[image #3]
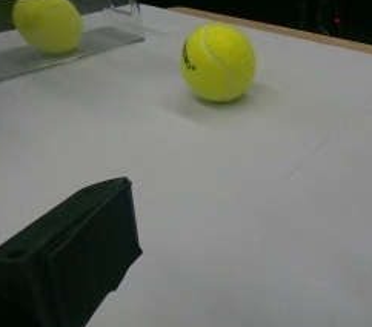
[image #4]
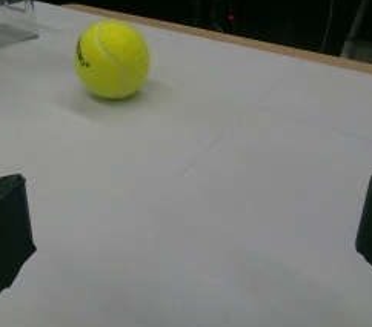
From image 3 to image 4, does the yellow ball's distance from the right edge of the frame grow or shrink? grow
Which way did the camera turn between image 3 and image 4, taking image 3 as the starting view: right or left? right
